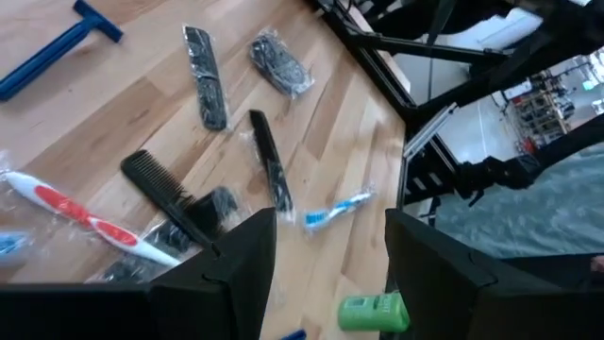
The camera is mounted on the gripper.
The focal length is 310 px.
### If the wrist camera rolled 180 degrees about its lens axis, on which side of the bagged black comb seen at 262,136 would the toothbrush seen at 30,187 appear, left or right?
right

### A speaker who always confuses left and right asks for 'the right one' of the bagged black comb seen at 262,136 and the toothbrush seen at 30,187 in this picture. Which do they actually want, the bagged black comb seen at 262,136 or the toothbrush seen at 30,187?
the toothbrush

